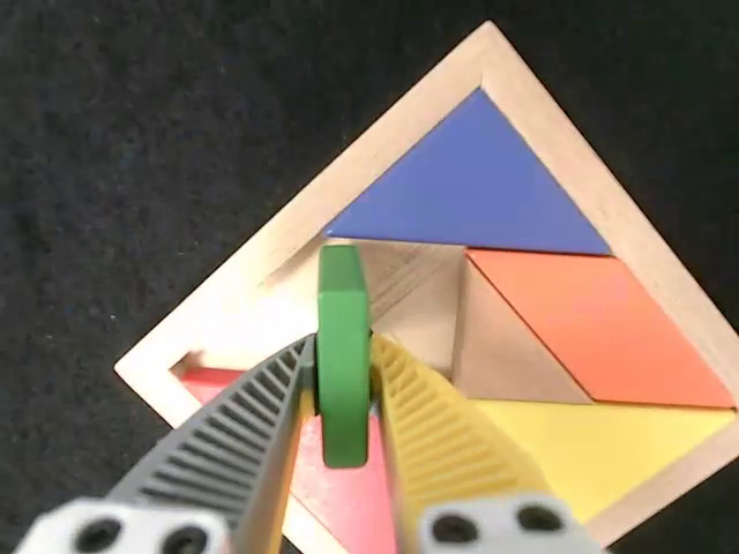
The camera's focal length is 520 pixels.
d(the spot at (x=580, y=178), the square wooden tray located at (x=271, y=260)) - 7.7 centimetres
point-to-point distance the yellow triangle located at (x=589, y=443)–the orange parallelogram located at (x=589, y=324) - 3.3 centimetres
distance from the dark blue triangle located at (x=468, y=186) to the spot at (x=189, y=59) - 7.1 centimetres
